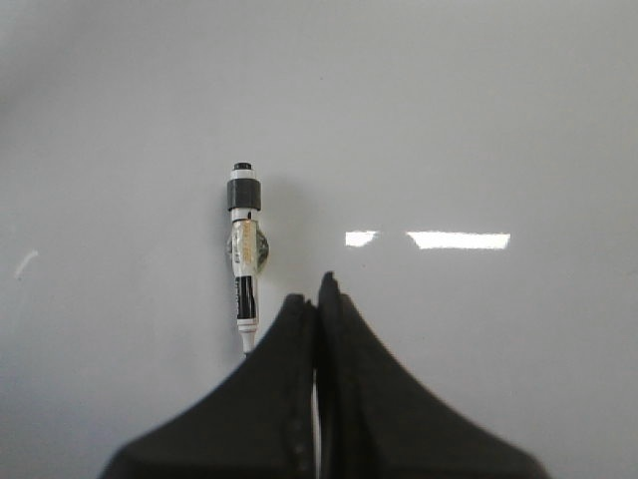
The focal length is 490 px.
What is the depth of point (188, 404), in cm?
34.5
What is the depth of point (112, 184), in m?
0.38
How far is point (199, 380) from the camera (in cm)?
34.6
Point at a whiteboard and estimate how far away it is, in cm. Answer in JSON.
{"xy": [497, 121], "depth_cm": 38.9}
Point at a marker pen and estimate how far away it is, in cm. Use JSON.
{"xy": [244, 255], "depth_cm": 34.4}
